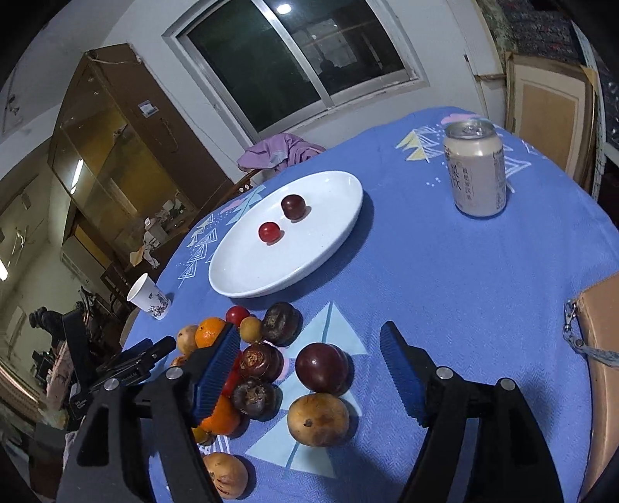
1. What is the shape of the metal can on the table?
The can is cylindrical.
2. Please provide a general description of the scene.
A table covered with a blue patterned cloth holds a group of assorted round fruits, a white plate bearing two dark red items, a paper cup and a metal can. A black gripper with blue pads reaches in from the bottom of the view. A window, a brown cabinet and various household items are visible in the background.
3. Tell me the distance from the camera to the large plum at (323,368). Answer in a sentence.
From the lens, the large plum at (323,368) is about 6.1 inches away.
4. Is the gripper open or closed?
The gripper is open, with its two jaws held apart.
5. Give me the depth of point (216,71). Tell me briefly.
Point (216,71) is at a depth of 42.2 inches.
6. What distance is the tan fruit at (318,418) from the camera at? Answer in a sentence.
Along the camera's viewing axis, the tan fruit at (318,418) is 5.1 inches out.
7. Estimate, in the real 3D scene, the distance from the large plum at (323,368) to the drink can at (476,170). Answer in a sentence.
The estimated distance from the drink can at (476,170) to the large plum at (323,368) is 8.3 inches.
